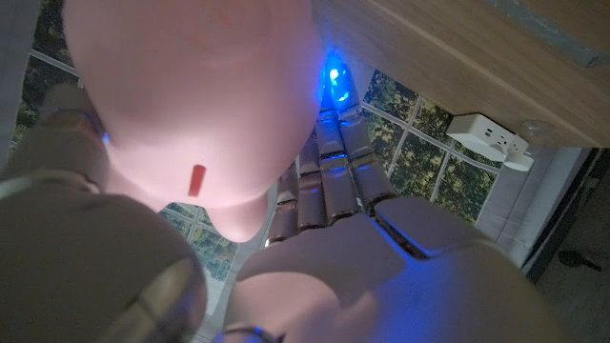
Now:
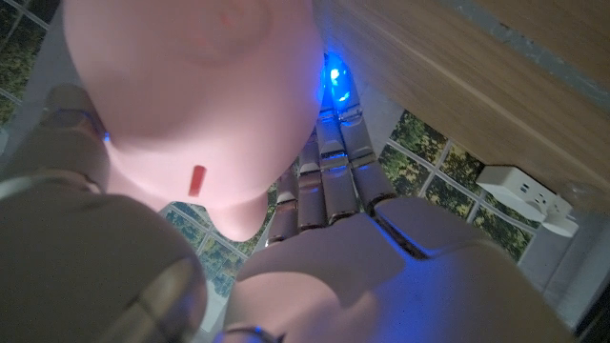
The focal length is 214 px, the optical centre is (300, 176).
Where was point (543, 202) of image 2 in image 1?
[504, 143]
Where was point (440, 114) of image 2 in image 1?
[409, 70]
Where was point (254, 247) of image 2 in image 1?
hidden
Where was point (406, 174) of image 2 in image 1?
[382, 135]
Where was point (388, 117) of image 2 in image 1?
[360, 79]
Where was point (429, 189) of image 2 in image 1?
[404, 146]
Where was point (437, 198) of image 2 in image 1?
[412, 154]
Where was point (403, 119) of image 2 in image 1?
[375, 80]
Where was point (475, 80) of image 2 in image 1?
[439, 31]
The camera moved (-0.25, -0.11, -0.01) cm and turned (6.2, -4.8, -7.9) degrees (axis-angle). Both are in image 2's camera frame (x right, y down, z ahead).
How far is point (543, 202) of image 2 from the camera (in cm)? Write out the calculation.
In image 1: (504, 143)
Lens distortion: small
Corrected for the turn = (504, 143) rotated by (-6.2, 4.8, 7.9) degrees = (542, 196)
Parallax in y = 196 − 202 = -6 px, too small to triangulate
Estimated depth ≈ 41.6 cm
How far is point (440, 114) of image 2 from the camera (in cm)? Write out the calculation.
In image 1: (409, 70)
Lens distortion: small, but non-square pixels can throw off triangulation
Estimated depth ≈ 42.6 cm
